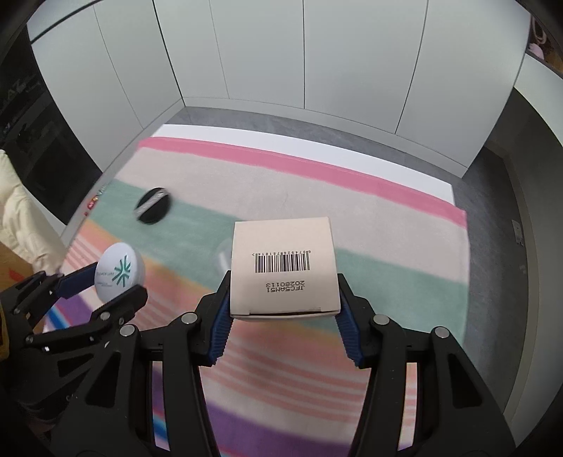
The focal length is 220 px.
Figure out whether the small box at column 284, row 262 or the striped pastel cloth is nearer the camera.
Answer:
the small box
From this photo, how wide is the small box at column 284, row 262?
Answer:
around 5.0 centimeters
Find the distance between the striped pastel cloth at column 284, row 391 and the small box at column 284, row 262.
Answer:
around 13.8 centimeters
